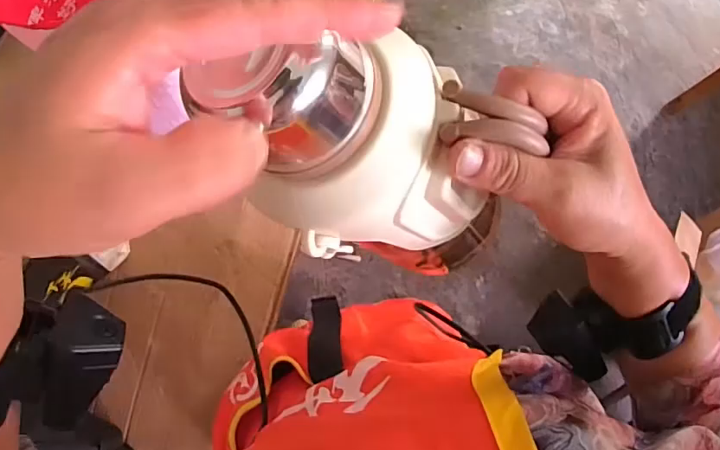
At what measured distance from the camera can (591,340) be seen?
28.8cm

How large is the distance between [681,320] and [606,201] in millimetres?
113

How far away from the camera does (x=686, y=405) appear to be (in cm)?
26.7

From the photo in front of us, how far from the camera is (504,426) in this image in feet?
0.78

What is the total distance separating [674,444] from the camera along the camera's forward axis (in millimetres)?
204

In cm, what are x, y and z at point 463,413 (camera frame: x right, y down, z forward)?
(5.5, 10.1, 26.7)

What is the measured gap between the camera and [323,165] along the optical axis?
209 mm

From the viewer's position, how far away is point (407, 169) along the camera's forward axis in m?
0.21

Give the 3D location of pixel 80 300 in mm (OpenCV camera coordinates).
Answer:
(-116, 35, 201)

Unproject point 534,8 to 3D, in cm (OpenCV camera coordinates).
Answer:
(52.6, -62.9, 142.8)

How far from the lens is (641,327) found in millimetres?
269

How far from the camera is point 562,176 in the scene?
0.21 m

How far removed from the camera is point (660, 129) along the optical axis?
1.34 m
